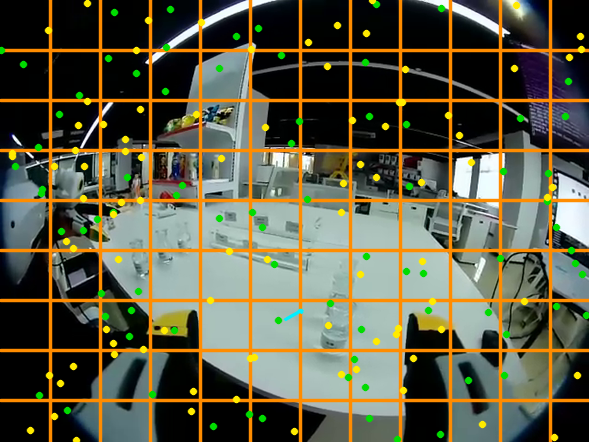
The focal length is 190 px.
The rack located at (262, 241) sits 54.5 centimetres from the camera.
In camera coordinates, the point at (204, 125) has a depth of 98.3 centimetres.
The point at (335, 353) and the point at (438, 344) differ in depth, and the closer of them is the point at (438, 344).
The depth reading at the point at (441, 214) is 217.4 centimetres.
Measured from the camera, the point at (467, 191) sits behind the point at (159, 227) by 307.9 centimetres.
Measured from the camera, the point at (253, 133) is 334.1 centimetres away.
